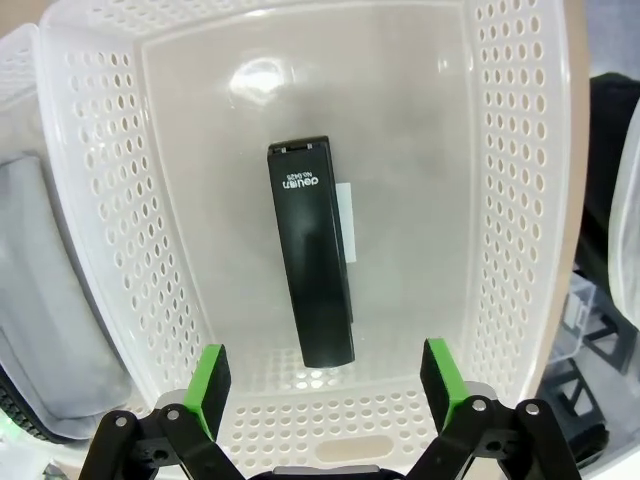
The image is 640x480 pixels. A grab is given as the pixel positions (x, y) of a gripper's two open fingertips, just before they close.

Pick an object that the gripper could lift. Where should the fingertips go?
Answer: [[268, 251], [362, 238]]

